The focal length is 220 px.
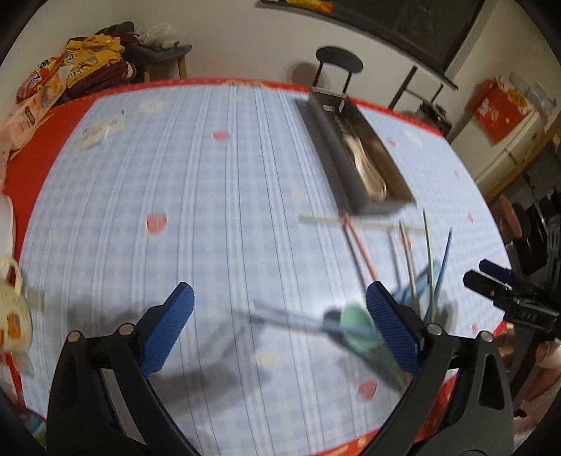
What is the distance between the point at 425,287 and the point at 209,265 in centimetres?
26.3

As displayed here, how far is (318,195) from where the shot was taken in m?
0.28

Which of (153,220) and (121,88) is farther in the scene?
(121,88)

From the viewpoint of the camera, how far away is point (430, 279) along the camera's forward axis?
0.756 feet

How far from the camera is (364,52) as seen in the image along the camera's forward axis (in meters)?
0.90

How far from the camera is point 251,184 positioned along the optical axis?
26.0cm

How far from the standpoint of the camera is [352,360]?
0.599ft

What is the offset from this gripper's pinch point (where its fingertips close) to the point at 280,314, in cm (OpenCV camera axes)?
(0.0, 4.9, 6.3)

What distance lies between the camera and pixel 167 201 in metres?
0.22

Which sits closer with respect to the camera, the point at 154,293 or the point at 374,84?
the point at 154,293

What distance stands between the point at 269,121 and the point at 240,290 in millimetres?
274

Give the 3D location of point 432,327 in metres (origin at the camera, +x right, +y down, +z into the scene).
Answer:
(0.058, 0.039, 0.061)

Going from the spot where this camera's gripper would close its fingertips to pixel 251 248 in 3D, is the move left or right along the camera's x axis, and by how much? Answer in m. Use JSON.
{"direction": "left", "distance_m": 0.030}

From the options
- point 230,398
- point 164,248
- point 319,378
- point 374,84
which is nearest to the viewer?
point 230,398

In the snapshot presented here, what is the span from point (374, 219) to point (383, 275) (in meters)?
0.08

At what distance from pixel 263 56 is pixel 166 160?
3.425 feet

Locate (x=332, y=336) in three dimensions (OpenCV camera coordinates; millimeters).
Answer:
(53, 111, 192)

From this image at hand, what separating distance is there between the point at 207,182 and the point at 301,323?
189mm

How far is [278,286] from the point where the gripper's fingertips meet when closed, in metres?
0.08

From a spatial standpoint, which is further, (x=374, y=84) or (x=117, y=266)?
(x=374, y=84)

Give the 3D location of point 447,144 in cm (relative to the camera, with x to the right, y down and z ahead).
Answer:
(60.0, -29.1, 56.2)

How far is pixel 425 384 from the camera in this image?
0.04 metres

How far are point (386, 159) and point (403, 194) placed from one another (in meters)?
0.07

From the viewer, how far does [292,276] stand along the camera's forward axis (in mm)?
215

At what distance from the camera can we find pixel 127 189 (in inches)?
8.48

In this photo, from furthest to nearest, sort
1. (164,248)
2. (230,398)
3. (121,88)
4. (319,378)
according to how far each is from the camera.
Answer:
1. (121,88)
2. (164,248)
3. (319,378)
4. (230,398)

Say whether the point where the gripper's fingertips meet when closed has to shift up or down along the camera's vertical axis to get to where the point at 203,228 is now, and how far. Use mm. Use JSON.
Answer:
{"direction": "up", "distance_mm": 32}
